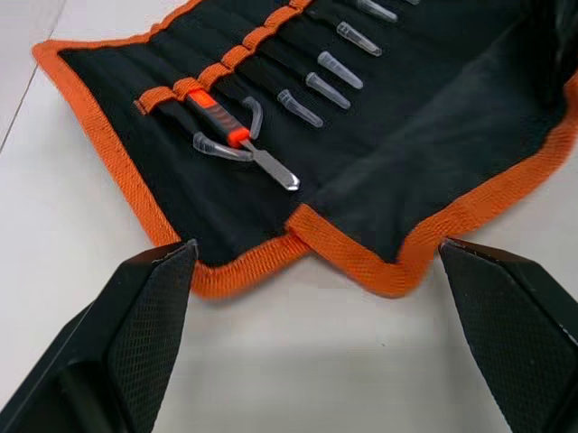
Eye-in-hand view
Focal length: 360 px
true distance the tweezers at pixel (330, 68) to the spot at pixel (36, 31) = 25.3 centimetres
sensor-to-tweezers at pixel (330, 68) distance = 15.8 centimetres
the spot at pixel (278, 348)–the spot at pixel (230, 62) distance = 13.0 centimetres
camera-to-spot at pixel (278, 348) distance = 11.4 centimetres
